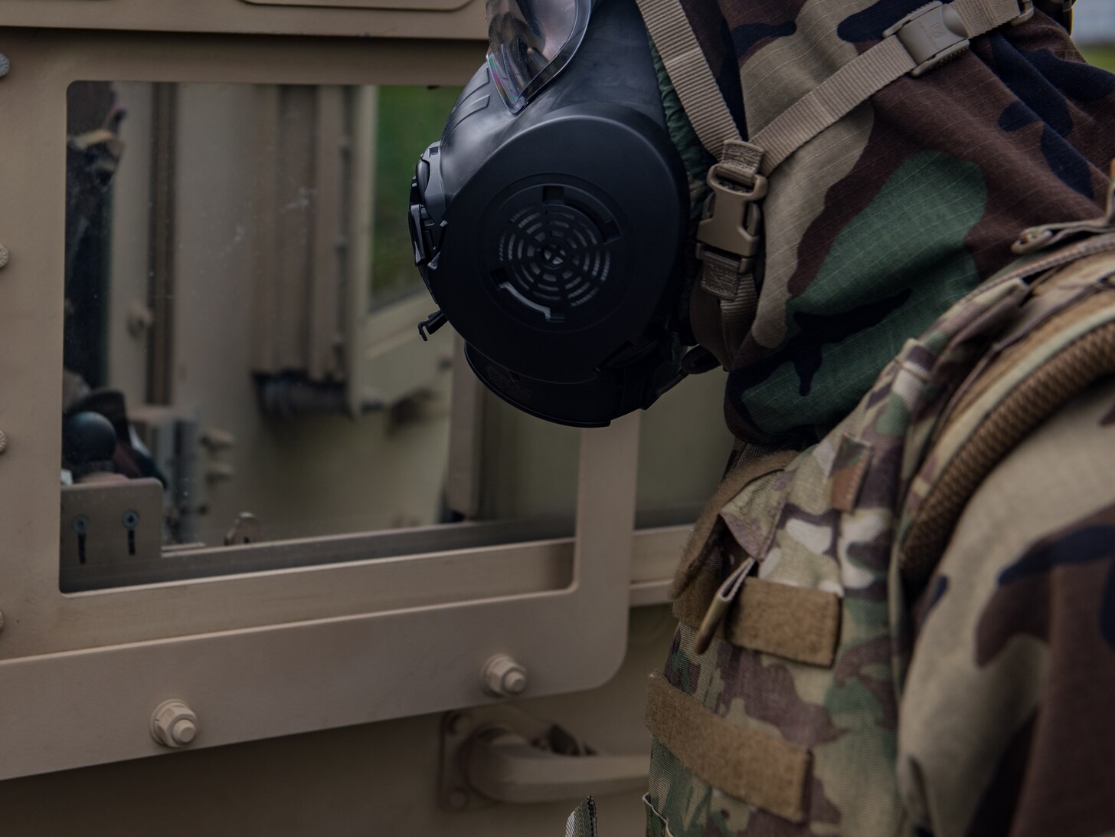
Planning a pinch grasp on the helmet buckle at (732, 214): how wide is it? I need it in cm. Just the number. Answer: 2.7
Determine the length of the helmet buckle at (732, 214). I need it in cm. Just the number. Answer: 5.1
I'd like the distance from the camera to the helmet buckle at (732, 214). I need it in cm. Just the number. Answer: 105.5
